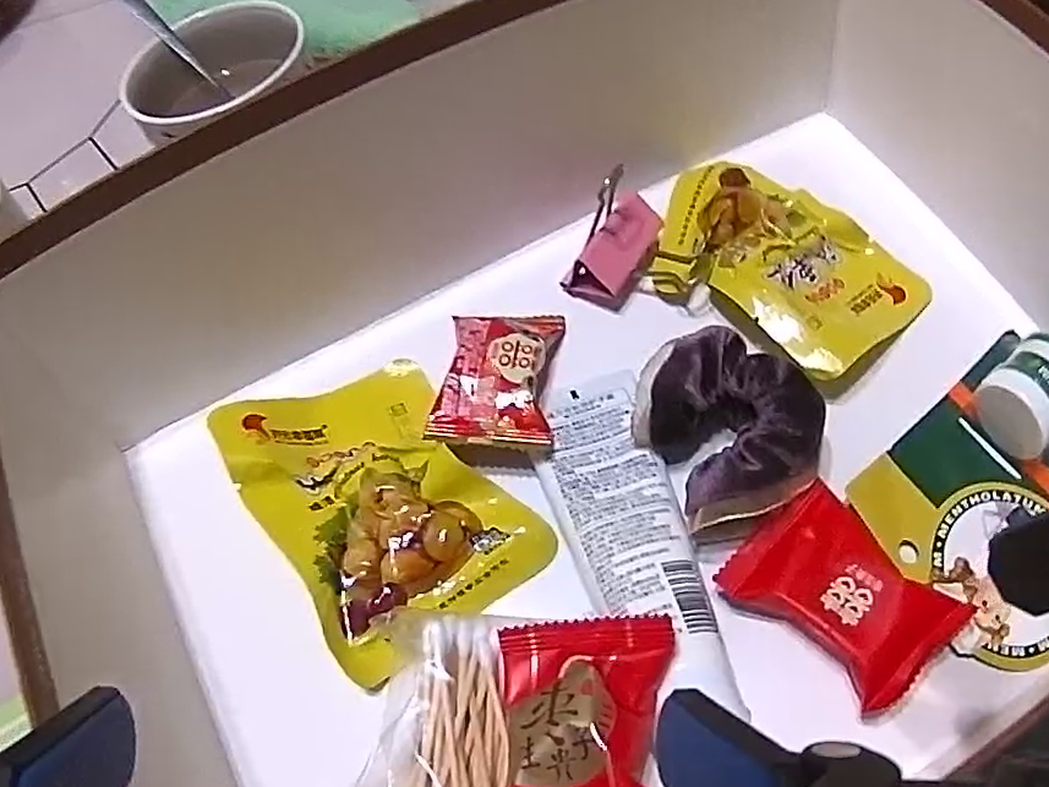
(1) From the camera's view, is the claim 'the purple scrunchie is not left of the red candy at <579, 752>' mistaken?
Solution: no
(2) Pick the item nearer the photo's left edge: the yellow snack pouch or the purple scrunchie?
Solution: the yellow snack pouch
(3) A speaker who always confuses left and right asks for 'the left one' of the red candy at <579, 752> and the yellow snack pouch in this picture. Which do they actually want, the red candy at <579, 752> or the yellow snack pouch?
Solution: the red candy
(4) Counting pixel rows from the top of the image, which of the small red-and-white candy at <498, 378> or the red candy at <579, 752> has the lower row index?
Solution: the small red-and-white candy
